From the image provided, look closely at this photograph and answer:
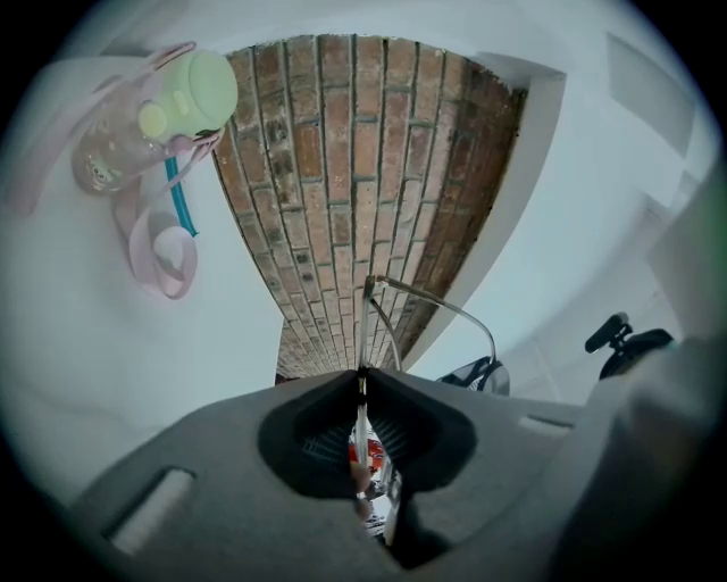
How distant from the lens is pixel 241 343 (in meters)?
0.381

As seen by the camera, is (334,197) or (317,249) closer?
(334,197)

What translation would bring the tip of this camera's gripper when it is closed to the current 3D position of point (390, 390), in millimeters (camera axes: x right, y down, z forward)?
(6, -2, -32)

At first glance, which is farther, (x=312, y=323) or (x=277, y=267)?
(x=312, y=323)

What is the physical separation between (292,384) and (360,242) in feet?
1.442

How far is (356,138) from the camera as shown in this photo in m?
0.277

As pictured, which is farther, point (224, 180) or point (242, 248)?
point (242, 248)

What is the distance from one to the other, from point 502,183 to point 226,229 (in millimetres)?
690

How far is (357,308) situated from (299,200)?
478 mm

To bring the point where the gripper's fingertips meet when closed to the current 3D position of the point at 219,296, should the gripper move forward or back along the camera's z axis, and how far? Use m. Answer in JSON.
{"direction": "forward", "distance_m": 0.203}

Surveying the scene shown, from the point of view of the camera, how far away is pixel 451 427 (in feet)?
0.147

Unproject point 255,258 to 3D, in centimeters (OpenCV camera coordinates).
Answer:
(-31.7, -8.8, 45.2)

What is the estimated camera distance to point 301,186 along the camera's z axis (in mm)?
335

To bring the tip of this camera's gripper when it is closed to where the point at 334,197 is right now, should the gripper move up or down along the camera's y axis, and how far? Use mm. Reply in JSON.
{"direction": "up", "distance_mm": 265}

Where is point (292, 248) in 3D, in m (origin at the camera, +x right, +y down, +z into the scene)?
(-0.195, -0.112, 0.449)

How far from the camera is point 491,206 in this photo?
0.416 m

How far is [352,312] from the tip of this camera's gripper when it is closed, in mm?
627

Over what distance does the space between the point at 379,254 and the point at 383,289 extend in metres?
0.176

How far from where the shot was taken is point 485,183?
1.212 ft

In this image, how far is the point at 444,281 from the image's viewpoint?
0.676 metres

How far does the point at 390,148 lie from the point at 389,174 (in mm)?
58

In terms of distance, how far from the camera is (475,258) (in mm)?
483

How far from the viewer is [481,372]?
0.411 ft

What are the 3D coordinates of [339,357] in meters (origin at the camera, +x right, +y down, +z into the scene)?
(-0.165, 0.478, 1.132)

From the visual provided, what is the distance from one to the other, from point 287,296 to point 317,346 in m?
0.460

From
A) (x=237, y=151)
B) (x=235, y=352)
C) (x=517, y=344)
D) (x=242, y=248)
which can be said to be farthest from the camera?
(x=517, y=344)

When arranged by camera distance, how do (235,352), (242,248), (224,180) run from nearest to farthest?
1. (224,180)
2. (235,352)
3. (242,248)
